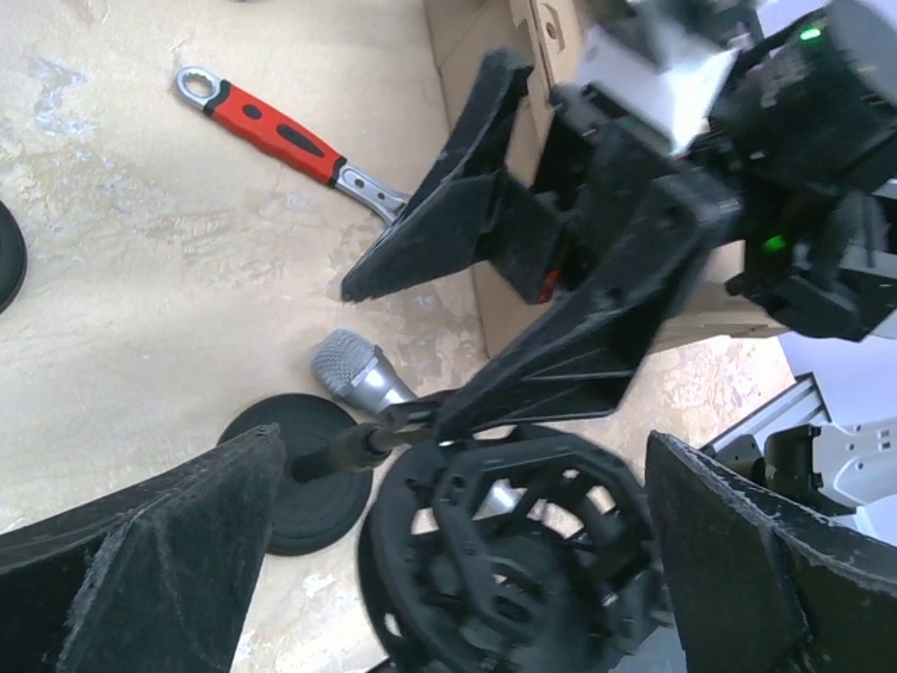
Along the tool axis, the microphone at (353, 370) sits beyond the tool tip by 19cm.
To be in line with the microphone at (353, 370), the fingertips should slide 9cm to the left.
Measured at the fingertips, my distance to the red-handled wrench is 41cm.
